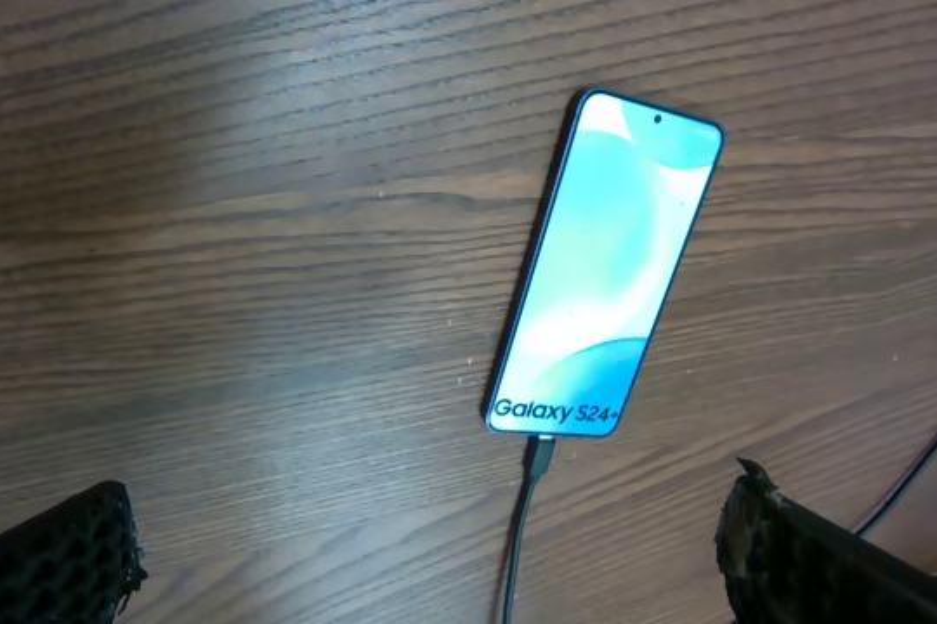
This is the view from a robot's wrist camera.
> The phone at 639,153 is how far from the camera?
approximately 0.236 m
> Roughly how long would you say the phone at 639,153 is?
approximately 0.155 m
